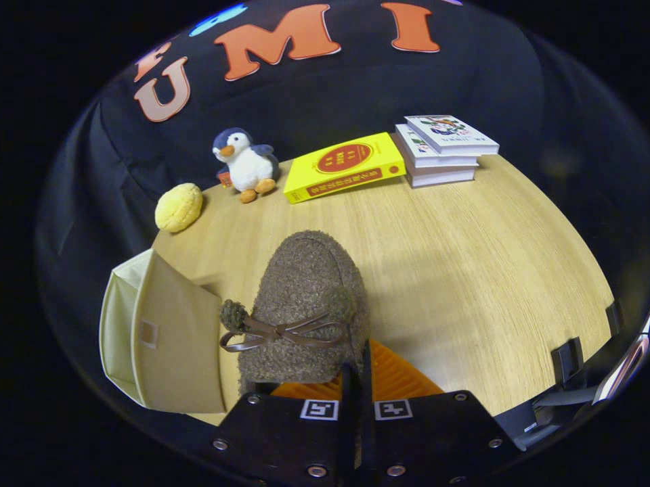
### How much distance separates the camera from the table at x=458, y=257?
(A) 14.5 centimetres (B) 30.0 centimetres (C) 62.2 centimetres
B

### How far into the scene is pixel x=311, y=400, counting from the camera?
(A) 24.3 centimetres (B) 15.7 centimetres (C) 6.5 centimetres (D) 10.1 centimetres
C

### The shoe at x=305, y=304 and pixel x=483, y=128: which one is nearer to the camera?
(A) pixel x=483, y=128 (B) the shoe at x=305, y=304
B

### whats closer to the camera pixel x=453, y=230 or pixel x=422, y=355
(A) pixel x=422, y=355 (B) pixel x=453, y=230
A

### Say which is nearer to the lens: pixel x=436, y=226 or pixel x=397, y=123.
(A) pixel x=397, y=123 (B) pixel x=436, y=226
B

### Work out how far pixel x=275, y=320 is from the camera's viewpoint.
(A) 19.6 centimetres (B) 12.6 centimetres
B

